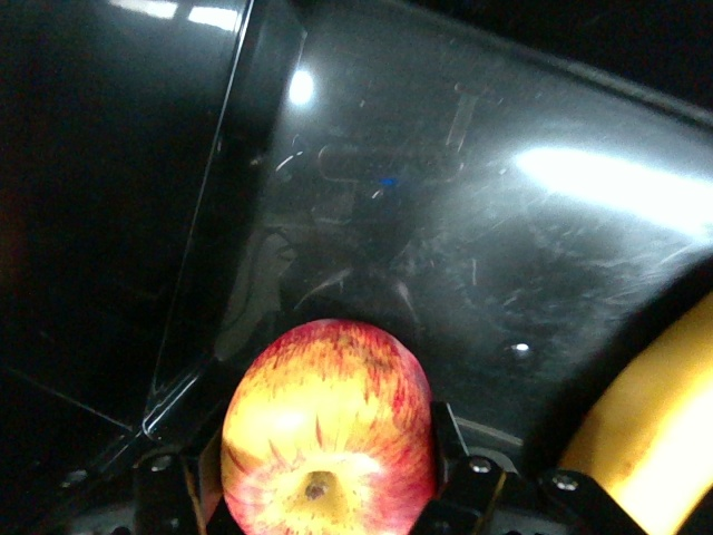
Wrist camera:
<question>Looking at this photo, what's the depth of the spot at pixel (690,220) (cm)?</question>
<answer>The depth is 16 cm.</answer>
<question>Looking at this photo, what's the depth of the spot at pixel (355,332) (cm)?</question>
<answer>The depth is 15 cm.</answer>
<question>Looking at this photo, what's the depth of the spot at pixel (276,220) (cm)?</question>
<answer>The depth is 18 cm.</answer>
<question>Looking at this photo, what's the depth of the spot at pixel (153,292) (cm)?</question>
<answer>The depth is 18 cm.</answer>
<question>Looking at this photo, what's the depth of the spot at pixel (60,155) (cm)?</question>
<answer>The depth is 11 cm.</answer>
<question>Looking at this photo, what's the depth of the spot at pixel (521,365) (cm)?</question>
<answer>The depth is 19 cm.</answer>
